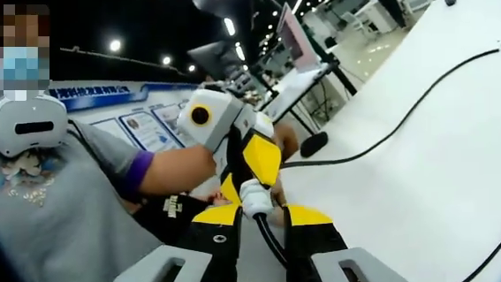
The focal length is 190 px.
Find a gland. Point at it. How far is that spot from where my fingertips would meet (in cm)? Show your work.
Where the fingertips would meet: pixel (261, 202), depth ≈ 12.5 cm
Gland: pixel (256, 199), depth ≈ 11.4 cm
Ahead = object depth - fingertip depth = 11.4 - 12.5 = -1.1 cm
Right of the fingertips ≈ -0.3 cm
Down from the fingertips ≈ -0.8 cm
Distance = √(ahead² + right² + down²) = √((-1.1)² + (-0.3)² + (-0.8)²) = 1.4 cm
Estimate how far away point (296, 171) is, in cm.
51.0
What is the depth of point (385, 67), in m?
0.535
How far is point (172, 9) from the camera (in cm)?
223.6
